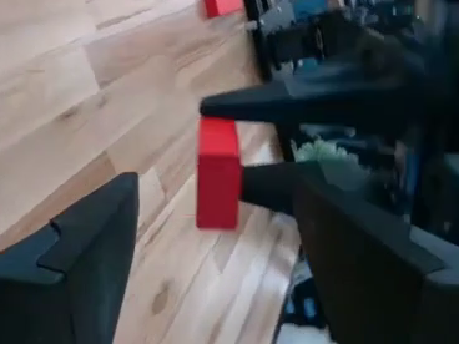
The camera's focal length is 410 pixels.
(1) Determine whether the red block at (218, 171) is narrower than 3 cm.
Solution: Yes
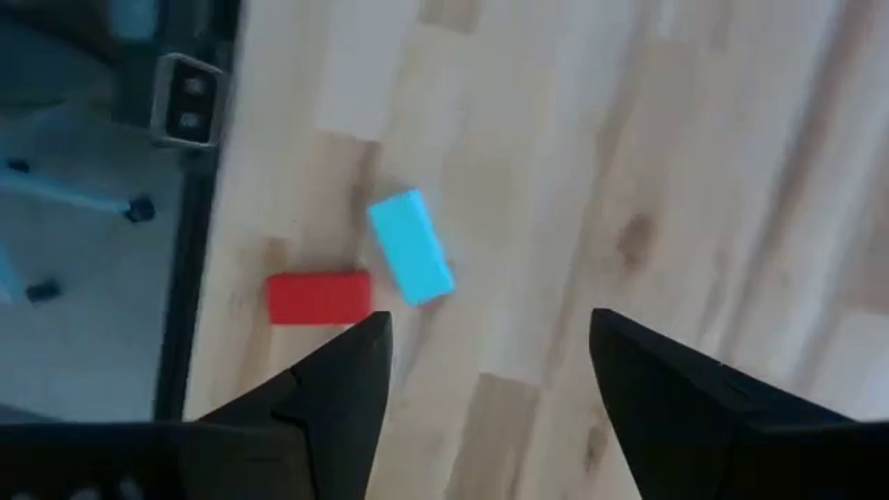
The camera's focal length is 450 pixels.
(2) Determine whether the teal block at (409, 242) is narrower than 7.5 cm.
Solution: Yes
